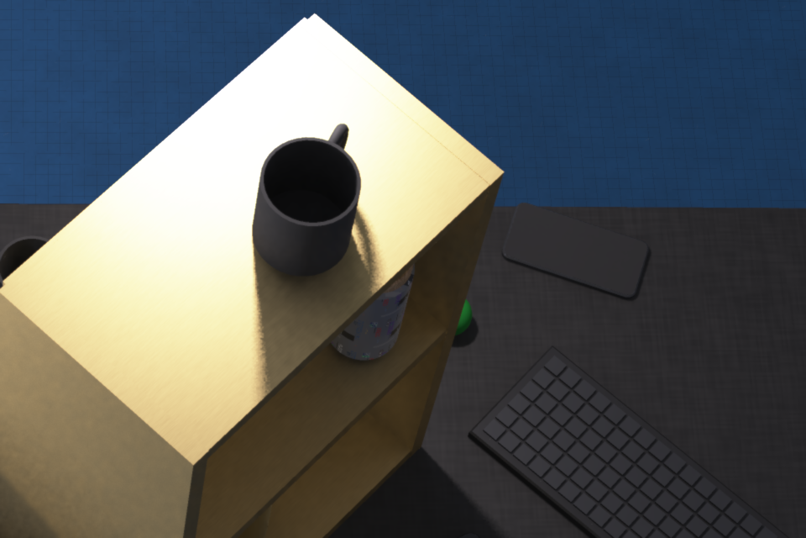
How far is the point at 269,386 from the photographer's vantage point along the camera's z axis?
2.369m

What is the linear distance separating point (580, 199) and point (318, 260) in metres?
1.804

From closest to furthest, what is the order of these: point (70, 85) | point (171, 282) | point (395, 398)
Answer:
1. point (171, 282)
2. point (395, 398)
3. point (70, 85)

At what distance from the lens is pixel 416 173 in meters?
2.473

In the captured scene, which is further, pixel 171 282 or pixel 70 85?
pixel 70 85

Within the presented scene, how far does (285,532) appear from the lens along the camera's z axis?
2885 millimetres

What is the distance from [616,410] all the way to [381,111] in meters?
0.603

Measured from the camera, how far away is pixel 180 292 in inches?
94.39

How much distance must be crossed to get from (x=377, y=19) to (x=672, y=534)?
58.86 inches

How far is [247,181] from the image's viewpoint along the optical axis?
2.451 m

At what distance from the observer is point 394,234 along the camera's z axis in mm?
2444

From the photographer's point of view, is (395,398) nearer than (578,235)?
Yes

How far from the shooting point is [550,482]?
115.84 inches

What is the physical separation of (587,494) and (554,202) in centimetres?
126.0

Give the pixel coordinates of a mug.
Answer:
(306, 204)

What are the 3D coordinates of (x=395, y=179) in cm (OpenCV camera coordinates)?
(-0.6, -7.3, 246.8)

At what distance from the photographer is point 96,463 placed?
248.7 cm

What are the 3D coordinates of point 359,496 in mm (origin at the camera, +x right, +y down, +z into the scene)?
(-41, 217, 2911)
